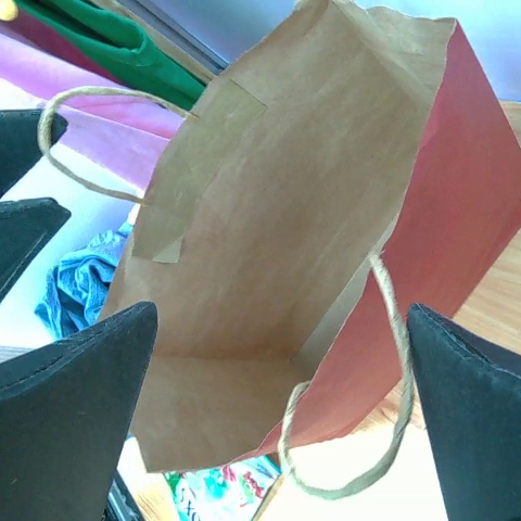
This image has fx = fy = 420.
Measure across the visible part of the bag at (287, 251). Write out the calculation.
Physical size ~ 29.5 cm
Edge pixels: (136, 435), (465, 36)
Size in pixels = sqrt((465 - 136)**2 + (435 - 36)**2) = 517 px
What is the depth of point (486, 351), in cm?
9.8
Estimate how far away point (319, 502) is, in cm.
45.9
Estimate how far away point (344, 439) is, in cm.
45.8
